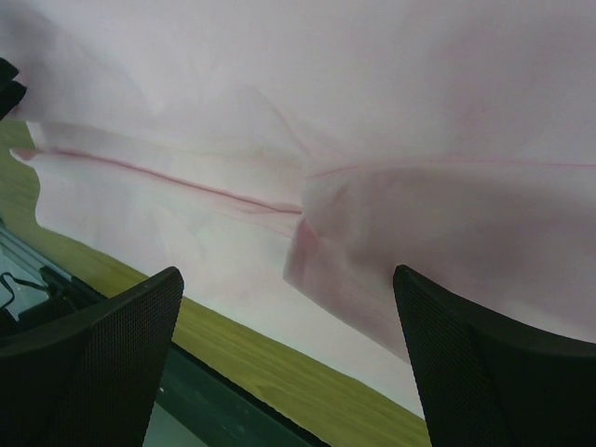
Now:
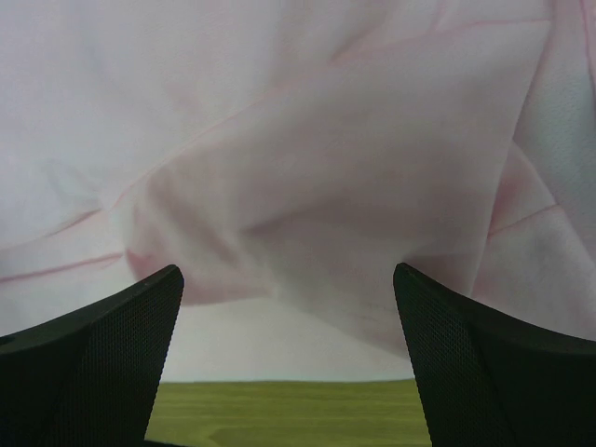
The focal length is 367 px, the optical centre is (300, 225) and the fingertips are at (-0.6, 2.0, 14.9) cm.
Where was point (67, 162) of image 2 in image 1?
[274, 104]
